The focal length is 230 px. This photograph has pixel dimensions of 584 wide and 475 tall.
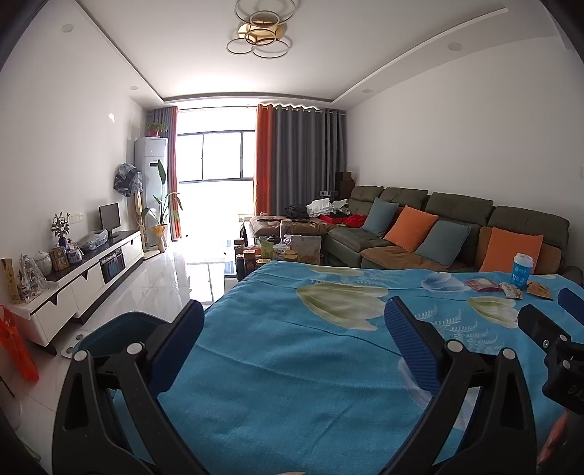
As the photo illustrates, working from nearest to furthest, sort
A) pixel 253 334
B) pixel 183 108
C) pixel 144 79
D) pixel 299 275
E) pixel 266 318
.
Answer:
pixel 253 334 < pixel 266 318 < pixel 299 275 < pixel 144 79 < pixel 183 108

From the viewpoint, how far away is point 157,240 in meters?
2.802

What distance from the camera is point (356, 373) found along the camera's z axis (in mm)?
195

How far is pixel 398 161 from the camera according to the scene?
2.497 m

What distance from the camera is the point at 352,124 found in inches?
138.57

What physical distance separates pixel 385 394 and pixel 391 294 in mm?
227

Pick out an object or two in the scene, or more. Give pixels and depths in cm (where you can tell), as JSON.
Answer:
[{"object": "dark blue bin", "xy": [110, 333]}, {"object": "blue floral cloth", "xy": [292, 384], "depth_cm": 18.4}]

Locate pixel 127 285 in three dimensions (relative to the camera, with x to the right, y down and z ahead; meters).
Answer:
(-1.704, 0.497, 1.776)

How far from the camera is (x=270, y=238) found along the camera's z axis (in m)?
1.732

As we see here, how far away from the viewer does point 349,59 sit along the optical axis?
193.8 centimetres

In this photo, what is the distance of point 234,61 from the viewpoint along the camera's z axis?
1.982 m

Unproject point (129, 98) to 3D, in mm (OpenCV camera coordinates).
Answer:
(-2389, -1978, 2097)

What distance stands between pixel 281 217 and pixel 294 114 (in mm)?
1913

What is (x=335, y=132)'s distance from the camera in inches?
147.03

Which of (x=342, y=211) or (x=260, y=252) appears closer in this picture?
(x=260, y=252)

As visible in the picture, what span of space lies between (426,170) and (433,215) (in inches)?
28.12

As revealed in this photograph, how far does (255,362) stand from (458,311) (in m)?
0.323

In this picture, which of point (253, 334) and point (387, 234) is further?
point (387, 234)
